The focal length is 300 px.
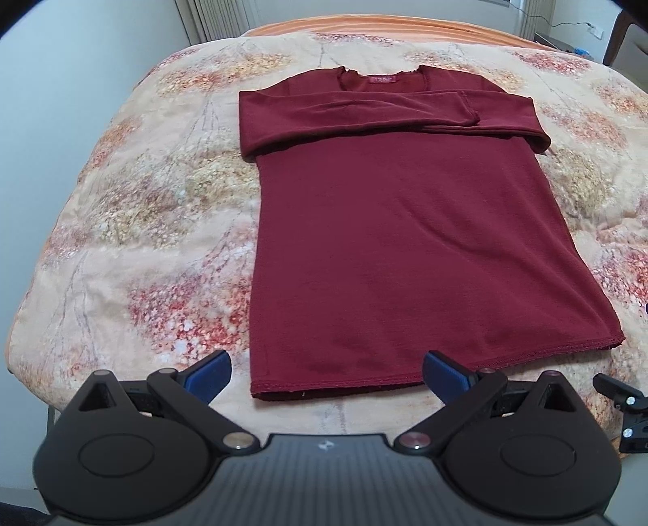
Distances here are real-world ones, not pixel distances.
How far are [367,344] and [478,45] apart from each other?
2.856 ft

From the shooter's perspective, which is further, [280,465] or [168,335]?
[168,335]

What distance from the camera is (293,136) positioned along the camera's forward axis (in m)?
0.387

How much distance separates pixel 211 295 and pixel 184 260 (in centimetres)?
6.3

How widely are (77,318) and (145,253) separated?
13.2 centimetres

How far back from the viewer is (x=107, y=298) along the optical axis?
0.299 m

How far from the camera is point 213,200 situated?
0.359 m

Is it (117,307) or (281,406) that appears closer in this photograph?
(281,406)

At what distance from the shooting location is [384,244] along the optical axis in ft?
1.000

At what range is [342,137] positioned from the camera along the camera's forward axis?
0.393 meters

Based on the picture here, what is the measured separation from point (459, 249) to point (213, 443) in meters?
0.305

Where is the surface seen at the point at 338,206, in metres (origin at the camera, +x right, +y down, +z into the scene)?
(0.013, -0.084, 0.336)

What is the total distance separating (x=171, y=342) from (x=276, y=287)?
12.3 cm

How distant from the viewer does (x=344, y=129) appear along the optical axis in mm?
387

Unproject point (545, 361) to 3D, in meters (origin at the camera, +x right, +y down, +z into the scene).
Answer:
(0.209, 0.078, 0.225)

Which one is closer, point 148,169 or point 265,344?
point 265,344

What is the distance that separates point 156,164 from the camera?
400mm

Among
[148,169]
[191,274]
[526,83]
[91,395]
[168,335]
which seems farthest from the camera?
[526,83]

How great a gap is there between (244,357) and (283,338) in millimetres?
44

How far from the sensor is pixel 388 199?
335mm

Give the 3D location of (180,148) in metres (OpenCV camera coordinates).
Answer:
(-0.235, -0.212, 0.409)

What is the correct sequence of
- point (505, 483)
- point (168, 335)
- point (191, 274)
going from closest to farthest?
1. point (505, 483)
2. point (168, 335)
3. point (191, 274)

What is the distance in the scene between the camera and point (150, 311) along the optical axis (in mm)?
289
